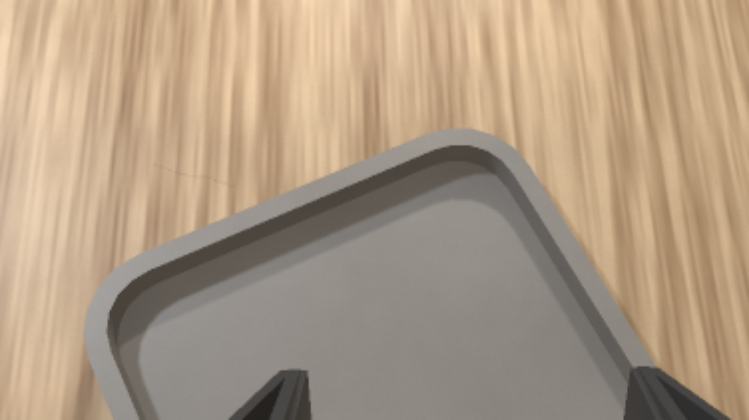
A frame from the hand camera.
In this image, the depth of the point at x=295, y=215 is roughly 266mm.
The lateral shift required before the jaws line up with the point at x=536, y=0 is 40mm to the right.
The camera depth at the point at x=536, y=0 is 314mm.
The left/right displacement of the point at x=295, y=215 relative to the tool tip is 51mm to the left.
In the eye-in-hand camera, the up/down gap between the gripper's aim and the point at x=536, y=0 is 54mm up.
